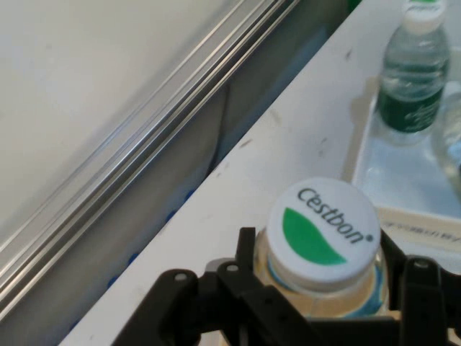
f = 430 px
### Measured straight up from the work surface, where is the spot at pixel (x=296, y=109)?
Its height is 0.0 centimeters.

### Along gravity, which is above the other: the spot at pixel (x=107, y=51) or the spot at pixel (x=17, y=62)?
It's the spot at pixel (x=17, y=62).

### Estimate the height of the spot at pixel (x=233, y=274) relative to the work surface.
It's 34.7 centimeters up.

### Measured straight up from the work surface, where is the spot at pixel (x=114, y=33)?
Its height is 9.5 centimeters.

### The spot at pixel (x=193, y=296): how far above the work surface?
Its height is 34.8 centimeters.

